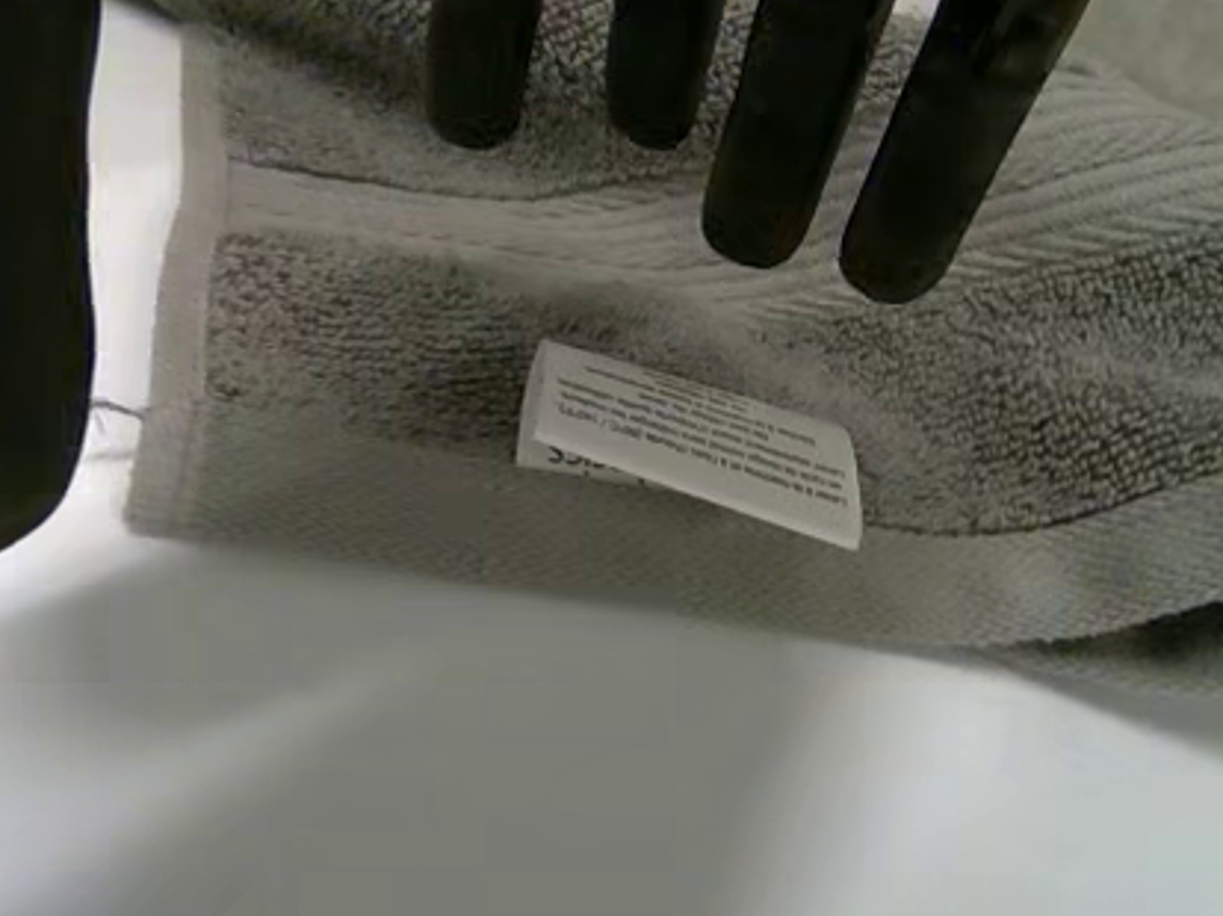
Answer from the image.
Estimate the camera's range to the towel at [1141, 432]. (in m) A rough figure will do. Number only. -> 0.18
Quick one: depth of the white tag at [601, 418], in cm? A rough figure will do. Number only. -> 15
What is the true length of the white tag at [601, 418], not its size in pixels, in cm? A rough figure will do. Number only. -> 5
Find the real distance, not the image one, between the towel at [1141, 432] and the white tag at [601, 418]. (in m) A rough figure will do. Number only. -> 0.09
